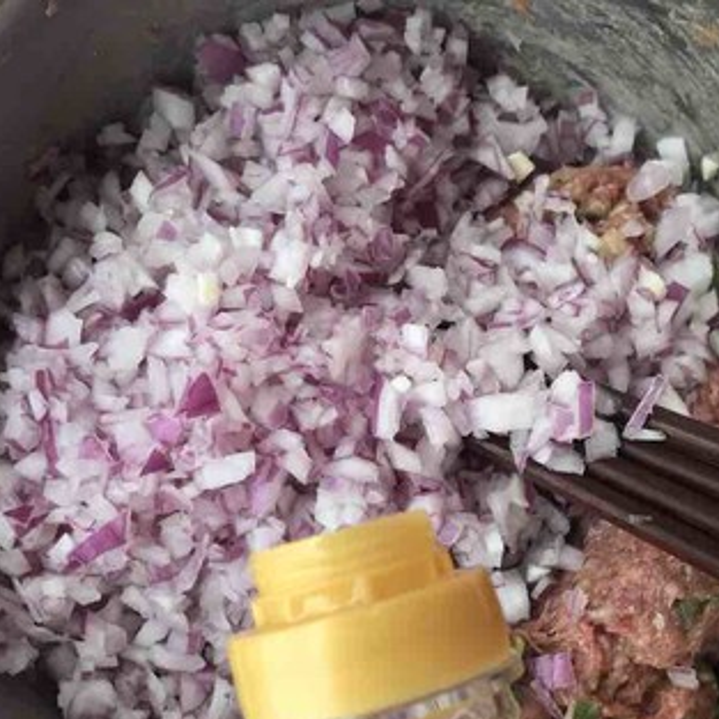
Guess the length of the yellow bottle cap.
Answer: The estimate for the length of the yellow bottle cap is 4.0 cm.
